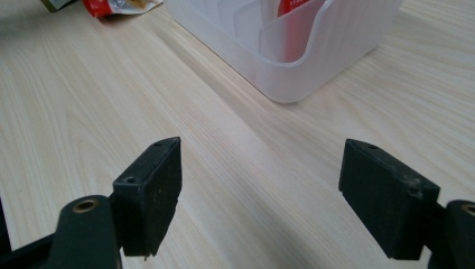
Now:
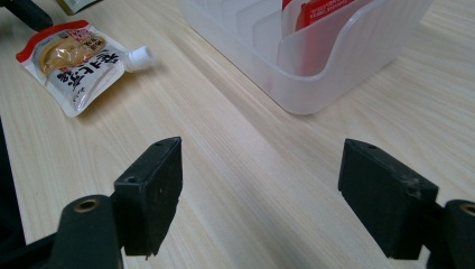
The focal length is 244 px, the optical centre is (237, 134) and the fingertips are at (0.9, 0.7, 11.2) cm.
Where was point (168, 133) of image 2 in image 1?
[153, 126]
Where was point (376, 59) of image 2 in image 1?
[358, 46]
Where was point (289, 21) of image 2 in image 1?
[269, 8]
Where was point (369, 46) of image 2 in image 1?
[348, 31]
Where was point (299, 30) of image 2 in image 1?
[280, 17]
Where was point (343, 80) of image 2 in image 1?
[325, 66]
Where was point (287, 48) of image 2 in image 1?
[268, 35]
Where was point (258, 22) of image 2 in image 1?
[239, 11]
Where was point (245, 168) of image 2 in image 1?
[232, 158]
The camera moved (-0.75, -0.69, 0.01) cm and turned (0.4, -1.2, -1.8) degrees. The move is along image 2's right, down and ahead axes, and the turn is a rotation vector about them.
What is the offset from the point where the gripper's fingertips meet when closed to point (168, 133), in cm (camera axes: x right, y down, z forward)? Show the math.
Match in image 1: (153, 126)
Lens distortion: small
With the camera's turn undone = (153, 126) rotated by (-0.4, 1.2, 1.8) degrees = (159, 125)
Disparity in x = 159 - 168 = -9 px, too small to triangulate
Estimated depth ~ 21.0 cm
Right of the camera = (x - centre x) * depth / focal length = (168 - 237) * 21.0 / 244 = -5.9 cm
Down from the camera = (y - centre y) * depth / focal length = (133 - 134) * 21.0 / 244 = -0.1 cm
Offset = (right, down, depth) - fingertips = (-5.9, -0.1, 21.0) - (0.9, 0.7, 11.2) = (-6.8, -0.8, 9.8) cm
Between the fingers? no
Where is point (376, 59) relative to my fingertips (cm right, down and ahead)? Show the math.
Match in image 1: (358, 46)
Lens distortion: small
With the camera's turn undone = (358, 46) rotated by (-0.4, 1.2, 1.8) degrees = (367, 51)
Disparity in x = 367 - 376 = -9 px, too small to triangulate
Estimated depth ~ 19.4 cm
Right of the camera ~ 11.2 cm
Down from the camera ~ -6.0 cm
Offset = (right, down, depth) - fingertips = (11.2, -6.0, 19.4) - (0.9, 0.7, 11.2) = (10.3, -6.7, 8.2) cm
Between the fingers? no
